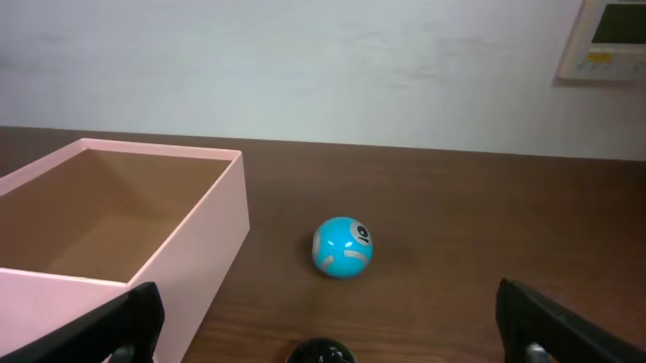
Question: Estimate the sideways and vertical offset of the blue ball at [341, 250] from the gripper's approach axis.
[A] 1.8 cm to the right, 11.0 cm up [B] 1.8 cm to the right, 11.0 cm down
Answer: [B] 1.8 cm to the right, 11.0 cm down

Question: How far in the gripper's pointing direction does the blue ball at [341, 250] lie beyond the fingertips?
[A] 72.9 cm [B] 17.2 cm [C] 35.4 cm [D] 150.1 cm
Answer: [B] 17.2 cm

